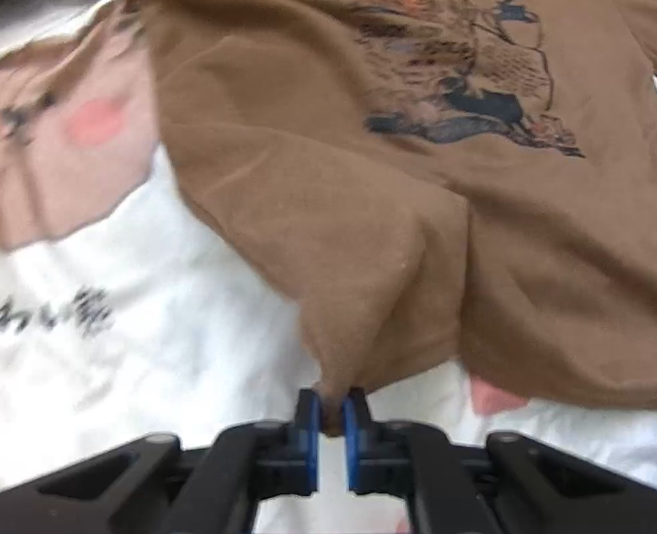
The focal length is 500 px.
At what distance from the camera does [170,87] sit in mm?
277

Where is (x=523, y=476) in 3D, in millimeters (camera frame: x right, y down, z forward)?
(34, 36, 75)

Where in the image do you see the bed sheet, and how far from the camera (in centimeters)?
[31,382], 21.3 centimeters

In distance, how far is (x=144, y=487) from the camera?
0.244 feet

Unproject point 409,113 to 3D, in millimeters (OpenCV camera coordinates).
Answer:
(53, -101, 317)

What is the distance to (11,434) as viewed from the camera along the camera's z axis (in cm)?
20.1

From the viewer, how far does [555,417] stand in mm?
294

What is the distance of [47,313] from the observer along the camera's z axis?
0.226m

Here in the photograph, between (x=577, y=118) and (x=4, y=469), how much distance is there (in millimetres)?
471

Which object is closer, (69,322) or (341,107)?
(69,322)

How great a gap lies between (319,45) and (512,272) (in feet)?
0.629

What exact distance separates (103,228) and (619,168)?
0.390m

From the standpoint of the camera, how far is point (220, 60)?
289 mm

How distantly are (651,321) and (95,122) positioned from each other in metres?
0.412

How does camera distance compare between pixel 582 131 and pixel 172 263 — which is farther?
pixel 582 131

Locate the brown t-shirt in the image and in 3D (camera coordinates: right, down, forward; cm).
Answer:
(332, 115), at (0.2, -9.4, 29.9)

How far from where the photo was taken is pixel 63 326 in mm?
228

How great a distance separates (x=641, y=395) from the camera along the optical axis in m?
0.300

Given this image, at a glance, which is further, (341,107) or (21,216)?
(341,107)
